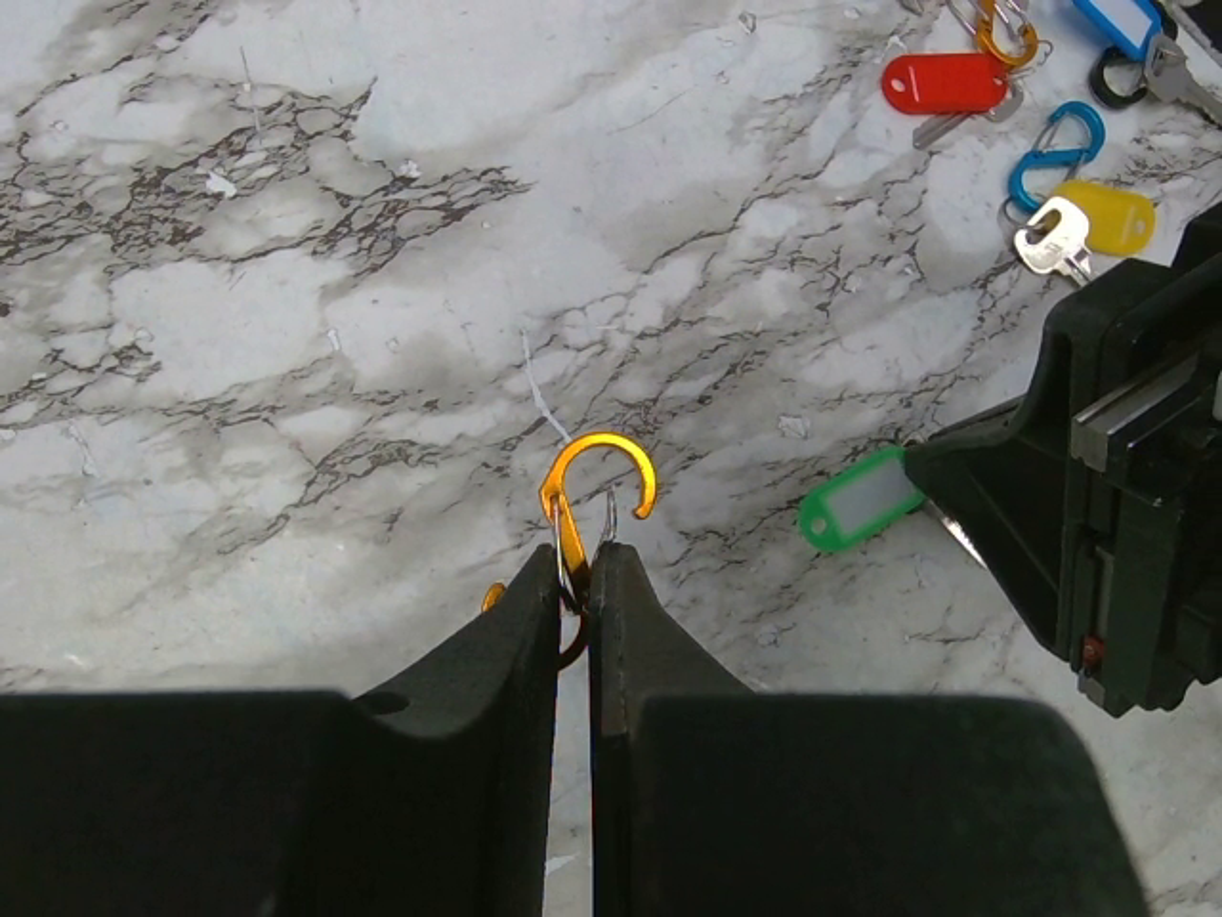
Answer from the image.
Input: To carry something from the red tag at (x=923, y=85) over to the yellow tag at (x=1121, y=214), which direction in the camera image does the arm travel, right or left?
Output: right
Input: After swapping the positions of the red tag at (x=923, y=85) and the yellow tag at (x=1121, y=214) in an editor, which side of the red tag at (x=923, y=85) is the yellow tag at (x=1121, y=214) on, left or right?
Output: left
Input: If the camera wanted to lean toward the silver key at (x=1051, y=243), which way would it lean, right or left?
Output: right
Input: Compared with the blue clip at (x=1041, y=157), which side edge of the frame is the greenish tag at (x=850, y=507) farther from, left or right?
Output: right
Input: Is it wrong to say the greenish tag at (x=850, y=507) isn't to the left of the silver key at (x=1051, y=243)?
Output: yes
